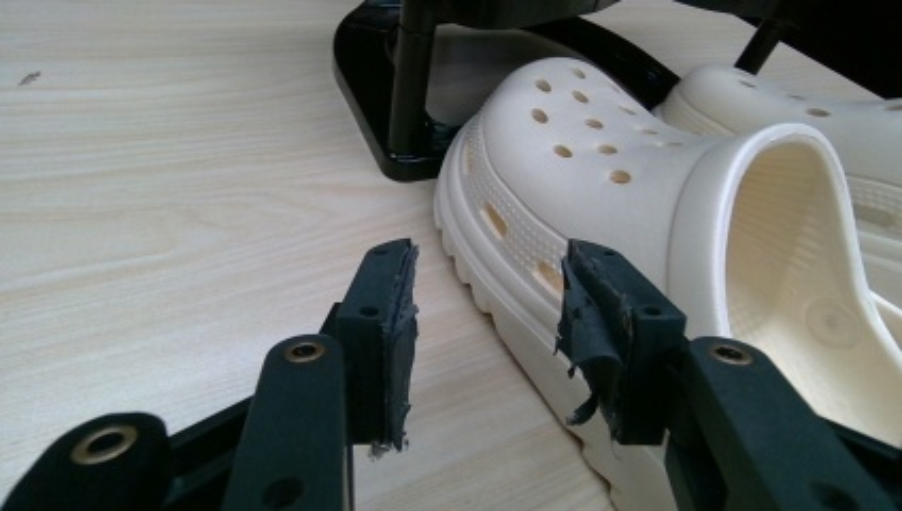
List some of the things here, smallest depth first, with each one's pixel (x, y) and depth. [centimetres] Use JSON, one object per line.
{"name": "black metal stand", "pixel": [288, 446], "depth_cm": 6.5}
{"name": "white clog shoe", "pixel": [752, 235], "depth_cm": 17.4}
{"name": "black metal stand", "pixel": [381, 52], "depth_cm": 31.6}

